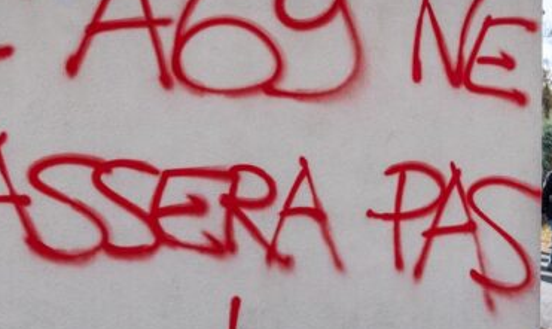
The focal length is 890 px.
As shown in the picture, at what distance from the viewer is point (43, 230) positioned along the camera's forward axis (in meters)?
2.93

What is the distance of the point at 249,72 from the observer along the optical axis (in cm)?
309

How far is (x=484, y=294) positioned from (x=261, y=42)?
1.25 m

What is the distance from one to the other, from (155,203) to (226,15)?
0.68 metres

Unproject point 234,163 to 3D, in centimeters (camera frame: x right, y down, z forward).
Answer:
(-14, 0, 307)

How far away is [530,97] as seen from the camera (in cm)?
333

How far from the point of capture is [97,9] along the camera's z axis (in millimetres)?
2974

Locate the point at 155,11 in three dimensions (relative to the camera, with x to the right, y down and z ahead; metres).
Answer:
(-0.40, -0.51, 3.02)

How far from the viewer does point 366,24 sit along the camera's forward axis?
3190 millimetres

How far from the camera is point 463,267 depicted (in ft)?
10.7

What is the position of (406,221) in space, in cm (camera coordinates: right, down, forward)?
(48, 21, 323)

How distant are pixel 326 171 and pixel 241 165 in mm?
306

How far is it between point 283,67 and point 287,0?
23 centimetres

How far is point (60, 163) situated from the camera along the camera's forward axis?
2.94m

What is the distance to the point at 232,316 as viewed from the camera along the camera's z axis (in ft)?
10.1

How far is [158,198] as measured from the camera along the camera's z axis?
9.88 feet

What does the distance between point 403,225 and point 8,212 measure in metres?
1.36
